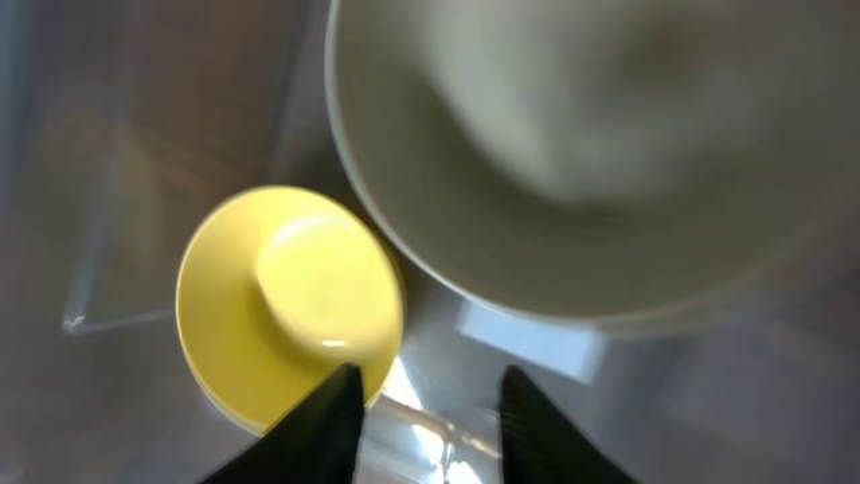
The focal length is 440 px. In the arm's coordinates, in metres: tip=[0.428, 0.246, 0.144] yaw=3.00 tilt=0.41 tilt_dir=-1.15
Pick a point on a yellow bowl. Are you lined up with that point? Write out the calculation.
Yellow bowl: at (282, 246)
Where the gripper would land: (489, 280)
Error right in the picture ~ -0.119 m
Error up in the picture ~ 0.016 m
Picture right, in the arm's axes = (cos(yaw), sin(yaw)) = (cos(3.00), sin(3.00)) = (-0.990, 0.141)
Picture up, in the arm's axes = (-sin(yaw), cos(yaw)) = (-0.141, -0.990)
Move = error right * picture right + error up * picture up = -0.119 * (-0.990, 0.141) + 0.016 * (-0.141, -0.990) = (0.116, -0.033) m
Target = tip + move = (0.428, 0.246) + (0.116, -0.033) = (0.544, 0.213) m
Length of the move = sqrt(0.116**2 + (-0.033)**2) = 0.121 m
Lined up (within 0.02 m)? 0.121 >= 0.02, so no
